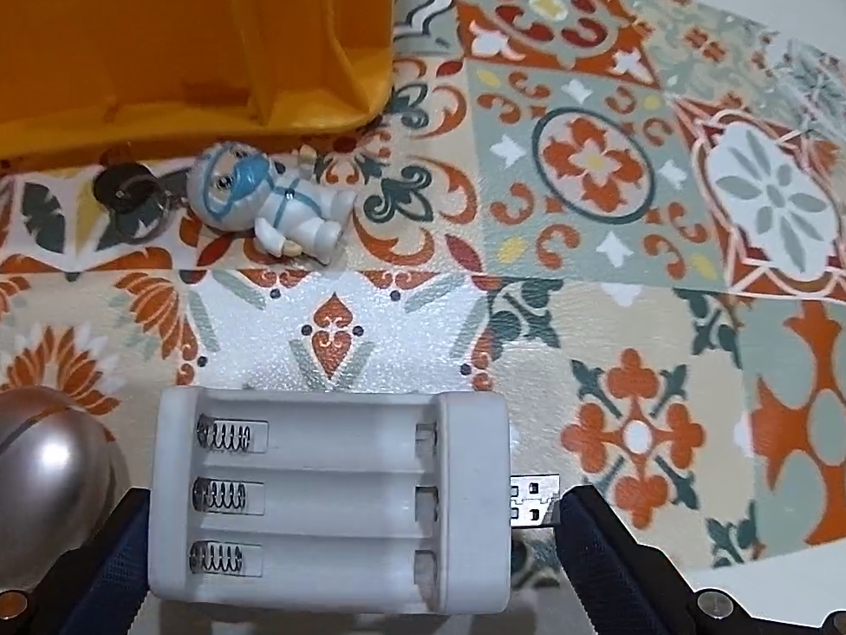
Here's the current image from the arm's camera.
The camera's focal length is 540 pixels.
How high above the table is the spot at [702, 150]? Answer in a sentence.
Relative to the table, the height of the spot at [702, 150] is 0.0 centimeters.
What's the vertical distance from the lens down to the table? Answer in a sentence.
The camera is 14.6 centimeters above the table.
